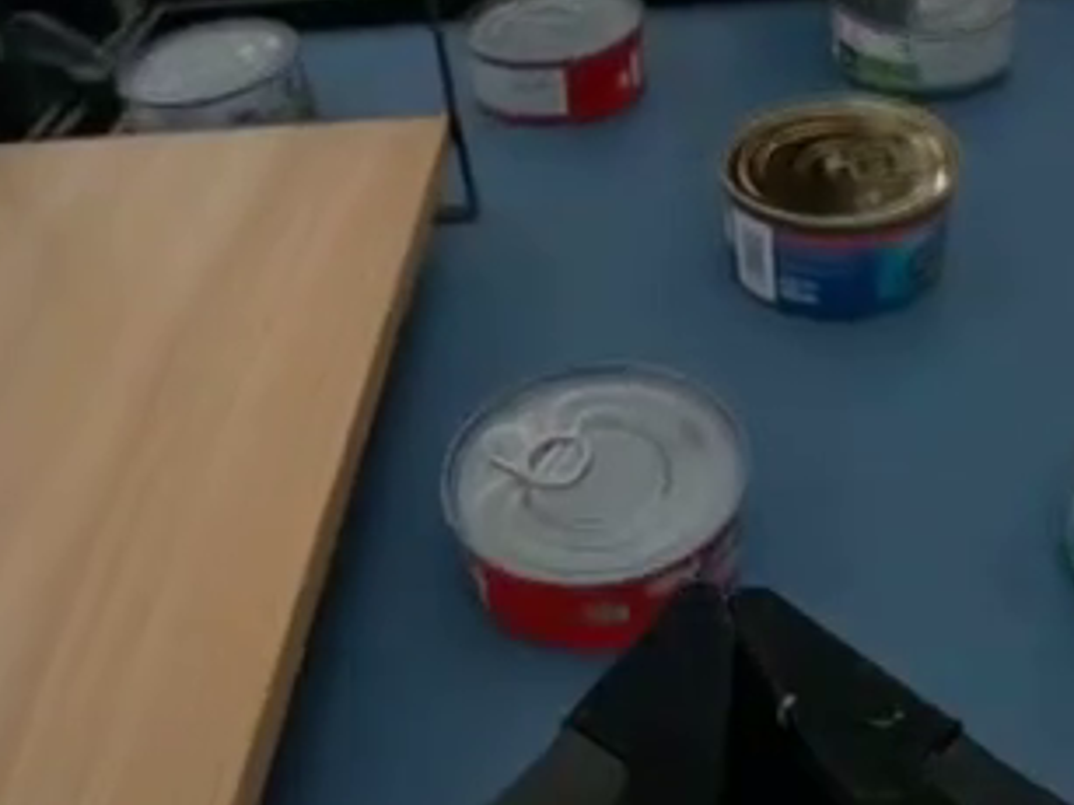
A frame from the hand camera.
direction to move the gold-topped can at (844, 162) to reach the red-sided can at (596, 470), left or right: left
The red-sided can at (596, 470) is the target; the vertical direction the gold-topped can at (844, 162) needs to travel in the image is down.
